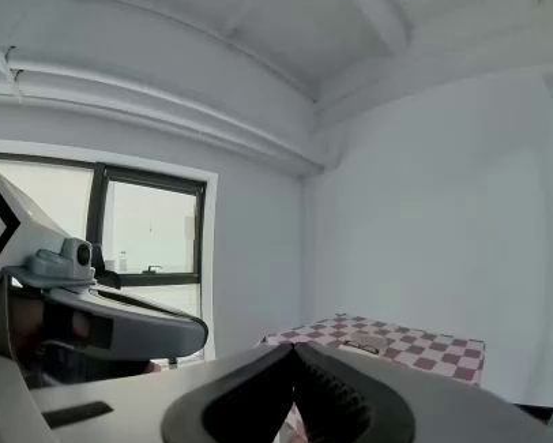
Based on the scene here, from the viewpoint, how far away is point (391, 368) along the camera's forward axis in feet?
0.20

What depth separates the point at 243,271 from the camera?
1.78 m

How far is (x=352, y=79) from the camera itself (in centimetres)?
207.5

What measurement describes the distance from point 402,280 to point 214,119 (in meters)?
1.86

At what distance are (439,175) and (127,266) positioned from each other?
255.7 cm

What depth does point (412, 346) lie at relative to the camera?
2.145ft

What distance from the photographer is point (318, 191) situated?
7.295 feet

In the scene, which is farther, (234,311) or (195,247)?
(195,247)

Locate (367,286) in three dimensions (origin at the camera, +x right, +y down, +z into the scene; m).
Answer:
(0.789, 0.567, 1.629)

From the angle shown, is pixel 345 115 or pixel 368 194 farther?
pixel 345 115

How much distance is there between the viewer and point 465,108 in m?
1.12

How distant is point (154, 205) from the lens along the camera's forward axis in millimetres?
1660

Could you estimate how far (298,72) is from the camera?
2.36 m

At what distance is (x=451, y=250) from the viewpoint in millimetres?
1152

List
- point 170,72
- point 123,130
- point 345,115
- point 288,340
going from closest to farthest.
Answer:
point 288,340 < point 123,130 < point 170,72 < point 345,115

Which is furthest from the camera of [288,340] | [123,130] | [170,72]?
[170,72]

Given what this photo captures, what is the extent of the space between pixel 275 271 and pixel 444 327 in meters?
1.55

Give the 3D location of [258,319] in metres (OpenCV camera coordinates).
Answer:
(-0.185, 0.929, 1.821)

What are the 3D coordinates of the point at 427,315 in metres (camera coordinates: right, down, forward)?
(1.115, 0.688, 1.200)

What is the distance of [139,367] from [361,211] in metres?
1.89

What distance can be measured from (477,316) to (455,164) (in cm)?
110.4

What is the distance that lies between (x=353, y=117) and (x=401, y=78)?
630 mm
